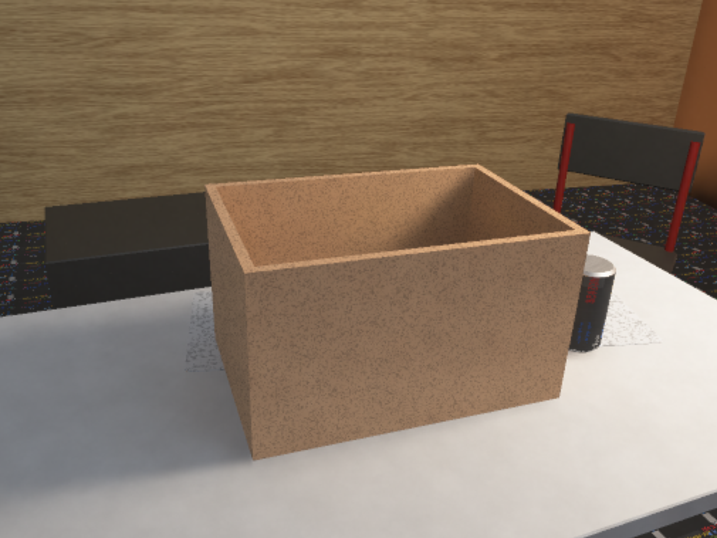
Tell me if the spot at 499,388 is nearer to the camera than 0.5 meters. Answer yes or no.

No

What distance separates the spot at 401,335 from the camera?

0.727 meters

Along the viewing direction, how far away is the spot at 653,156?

2.164 meters

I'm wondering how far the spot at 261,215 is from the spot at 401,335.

0.270 meters

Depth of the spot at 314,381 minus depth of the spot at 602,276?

-0.177 meters

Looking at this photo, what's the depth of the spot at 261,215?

0.886 meters

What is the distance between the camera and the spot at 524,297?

0.761 meters

